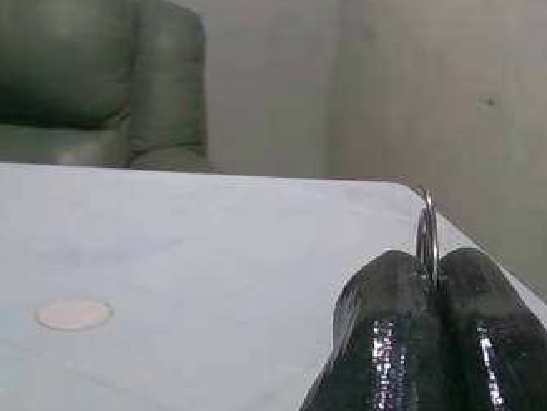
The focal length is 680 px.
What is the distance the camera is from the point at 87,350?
0.45 metres

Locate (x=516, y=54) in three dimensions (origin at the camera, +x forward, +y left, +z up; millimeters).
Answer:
(842, -312, 195)

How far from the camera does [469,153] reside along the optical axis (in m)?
0.94

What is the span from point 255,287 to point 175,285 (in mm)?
63

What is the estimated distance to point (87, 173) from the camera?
3.039 feet

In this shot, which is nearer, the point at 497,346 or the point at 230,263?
the point at 497,346

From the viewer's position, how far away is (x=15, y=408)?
1.267 feet

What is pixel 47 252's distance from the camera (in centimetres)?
60.3

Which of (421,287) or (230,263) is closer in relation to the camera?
(421,287)

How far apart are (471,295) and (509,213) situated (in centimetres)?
81.8

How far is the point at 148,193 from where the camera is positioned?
869 millimetres

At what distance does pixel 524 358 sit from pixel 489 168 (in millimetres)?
869

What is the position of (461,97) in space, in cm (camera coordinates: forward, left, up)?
(97.0, -27.7, 15.9)

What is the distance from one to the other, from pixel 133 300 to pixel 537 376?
475mm

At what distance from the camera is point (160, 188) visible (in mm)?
887

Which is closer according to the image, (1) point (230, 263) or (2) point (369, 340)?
(2) point (369, 340)

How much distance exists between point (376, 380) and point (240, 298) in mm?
471

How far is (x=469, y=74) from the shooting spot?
37.39 inches

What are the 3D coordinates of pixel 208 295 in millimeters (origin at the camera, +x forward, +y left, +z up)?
(533, 49, -71)

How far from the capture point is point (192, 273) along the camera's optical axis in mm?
571

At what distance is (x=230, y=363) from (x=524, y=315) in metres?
0.38
